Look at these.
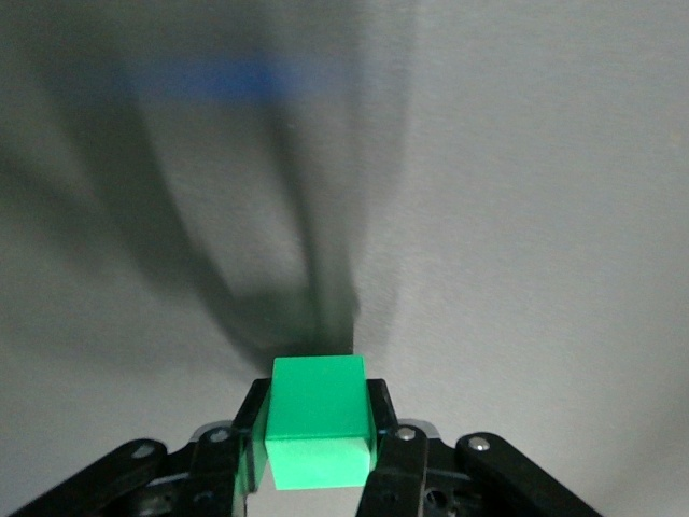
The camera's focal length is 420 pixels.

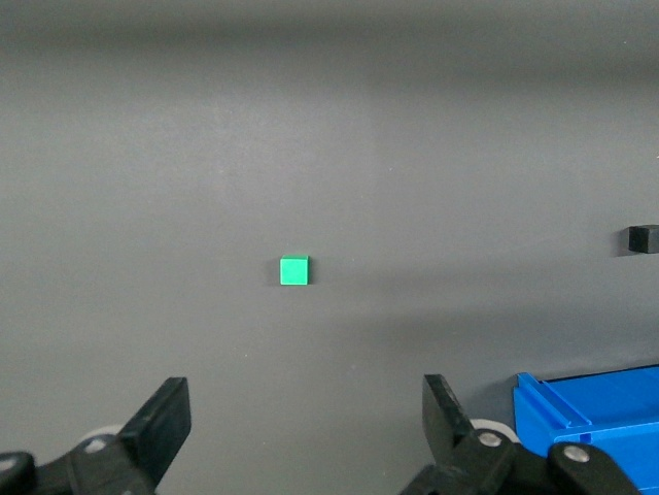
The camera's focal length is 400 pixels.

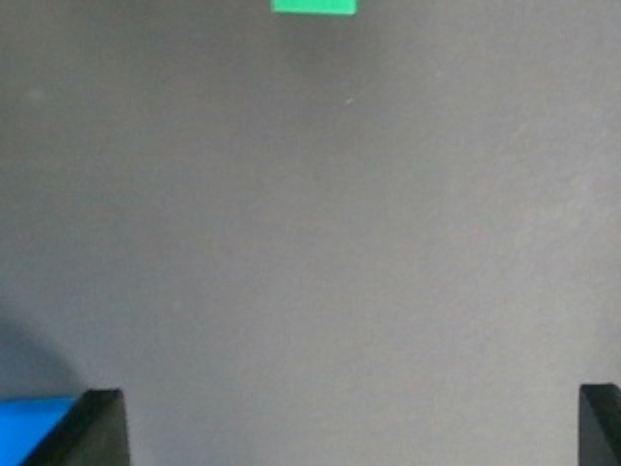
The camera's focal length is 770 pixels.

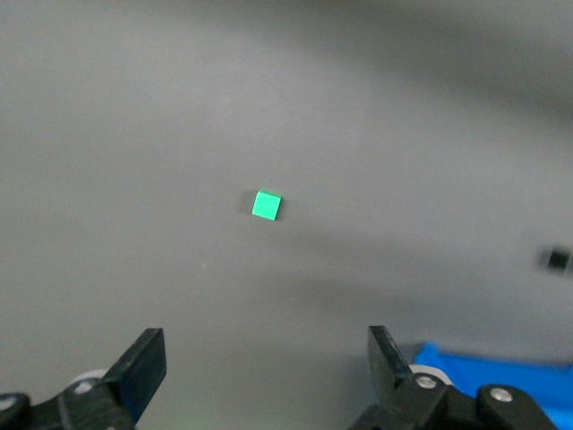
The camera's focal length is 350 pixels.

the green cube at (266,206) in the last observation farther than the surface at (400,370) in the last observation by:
42.8 centimetres
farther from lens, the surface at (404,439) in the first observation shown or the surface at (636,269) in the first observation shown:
The surface at (636,269) in the first observation shown
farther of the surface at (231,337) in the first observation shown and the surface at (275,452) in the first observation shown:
The surface at (231,337) in the first observation shown
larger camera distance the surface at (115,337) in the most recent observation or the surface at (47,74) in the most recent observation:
The surface at (115,337) in the most recent observation
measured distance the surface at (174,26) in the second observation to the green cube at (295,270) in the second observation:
36.0 centimetres
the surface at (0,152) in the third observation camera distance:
43.4 centimetres
